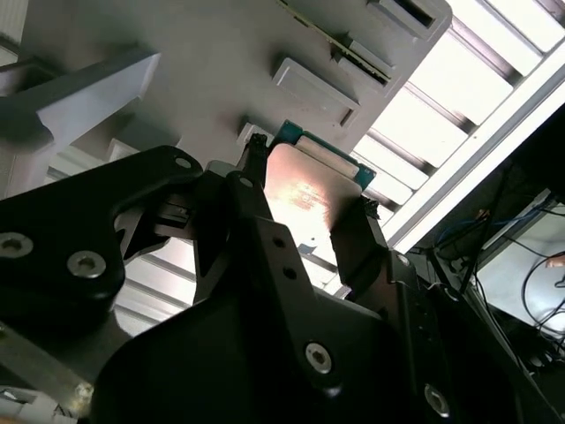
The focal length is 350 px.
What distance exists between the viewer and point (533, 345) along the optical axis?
1.597m

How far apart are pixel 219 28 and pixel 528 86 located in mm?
206

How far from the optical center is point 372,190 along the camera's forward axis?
0.279 m

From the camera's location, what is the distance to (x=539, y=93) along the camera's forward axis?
0.769 ft

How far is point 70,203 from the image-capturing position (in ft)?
0.244

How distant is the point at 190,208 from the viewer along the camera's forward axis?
0.104m

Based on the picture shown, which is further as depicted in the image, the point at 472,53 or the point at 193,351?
the point at 472,53

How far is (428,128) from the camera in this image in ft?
0.815

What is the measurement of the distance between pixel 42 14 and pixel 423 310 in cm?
25.8

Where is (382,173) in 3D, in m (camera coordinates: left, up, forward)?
(-0.078, 0.028, 0.269)

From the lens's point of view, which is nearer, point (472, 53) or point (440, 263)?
point (472, 53)

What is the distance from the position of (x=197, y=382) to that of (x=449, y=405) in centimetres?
4.8

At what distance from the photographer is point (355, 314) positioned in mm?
86

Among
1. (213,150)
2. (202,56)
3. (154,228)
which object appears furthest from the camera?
(213,150)

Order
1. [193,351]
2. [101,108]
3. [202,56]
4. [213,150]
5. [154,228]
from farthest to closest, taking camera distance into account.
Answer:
[213,150] > [202,56] > [101,108] > [154,228] > [193,351]

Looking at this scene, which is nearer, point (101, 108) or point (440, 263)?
point (101, 108)

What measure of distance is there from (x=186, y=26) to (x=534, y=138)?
1.194m

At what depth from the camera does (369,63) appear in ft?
0.653

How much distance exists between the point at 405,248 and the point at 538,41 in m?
0.173

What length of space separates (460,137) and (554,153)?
0.978m

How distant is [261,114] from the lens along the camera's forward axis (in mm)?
237

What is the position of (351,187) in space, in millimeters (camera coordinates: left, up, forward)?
(-29, 9, 144)

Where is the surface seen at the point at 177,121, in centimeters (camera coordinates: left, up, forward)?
(7.2, 6.1, 24.1)
